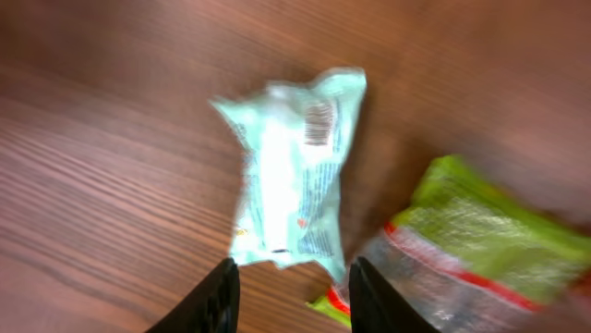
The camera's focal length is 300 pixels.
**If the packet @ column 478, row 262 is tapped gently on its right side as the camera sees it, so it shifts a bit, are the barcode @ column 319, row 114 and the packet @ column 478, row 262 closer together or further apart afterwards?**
Closer together.

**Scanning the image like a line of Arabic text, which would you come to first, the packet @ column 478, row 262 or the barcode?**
The packet.

